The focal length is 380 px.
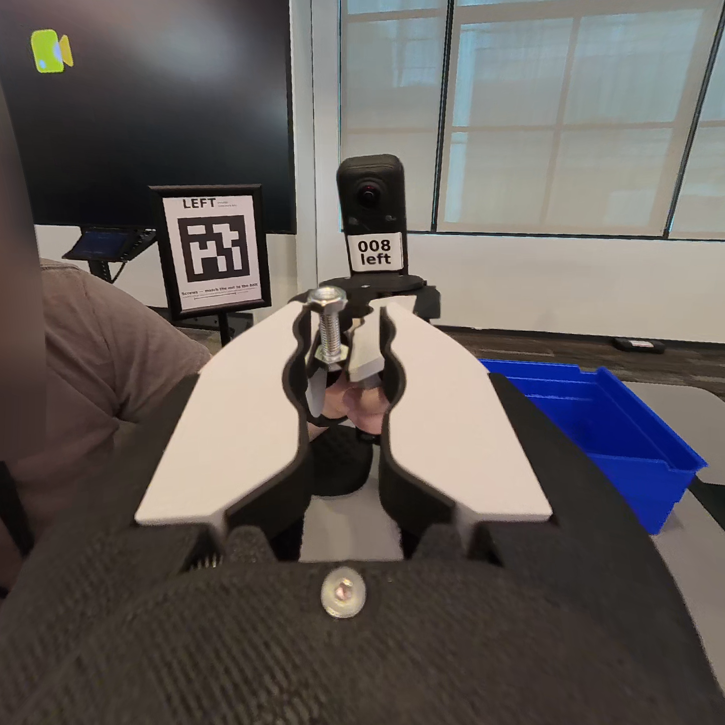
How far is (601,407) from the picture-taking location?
0.549 m

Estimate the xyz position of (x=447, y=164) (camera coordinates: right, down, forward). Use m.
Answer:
(0.602, -1.424, 2.612)

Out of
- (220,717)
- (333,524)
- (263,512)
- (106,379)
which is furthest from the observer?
(333,524)

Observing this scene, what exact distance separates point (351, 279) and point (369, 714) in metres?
0.252

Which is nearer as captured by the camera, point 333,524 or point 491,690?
point 491,690

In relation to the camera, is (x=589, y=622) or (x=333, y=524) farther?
(x=333, y=524)

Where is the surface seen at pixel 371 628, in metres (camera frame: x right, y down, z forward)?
(0.001, 0.032, 0.050)

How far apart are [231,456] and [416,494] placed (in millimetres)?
35

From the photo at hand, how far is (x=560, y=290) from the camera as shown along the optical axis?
2794mm

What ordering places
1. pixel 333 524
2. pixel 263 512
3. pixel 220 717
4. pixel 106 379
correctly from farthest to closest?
1. pixel 333 524
2. pixel 106 379
3. pixel 263 512
4. pixel 220 717

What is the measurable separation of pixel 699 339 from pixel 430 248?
199.9 centimetres

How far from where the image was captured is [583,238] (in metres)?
2.629

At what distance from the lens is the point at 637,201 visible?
2542 millimetres

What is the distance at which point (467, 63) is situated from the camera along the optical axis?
234.0 cm

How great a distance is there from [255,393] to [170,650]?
0.049m

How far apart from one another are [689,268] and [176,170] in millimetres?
3177

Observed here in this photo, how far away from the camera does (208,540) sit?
0.065m

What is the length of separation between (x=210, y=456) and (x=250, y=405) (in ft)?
0.048

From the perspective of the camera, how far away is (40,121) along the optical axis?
1.398 m

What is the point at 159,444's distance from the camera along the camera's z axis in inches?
3.01

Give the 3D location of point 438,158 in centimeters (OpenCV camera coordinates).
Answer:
(53.7, -146.8, 260.0)

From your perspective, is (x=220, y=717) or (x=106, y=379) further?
(x=106, y=379)

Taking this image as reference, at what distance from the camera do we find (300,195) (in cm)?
249.2
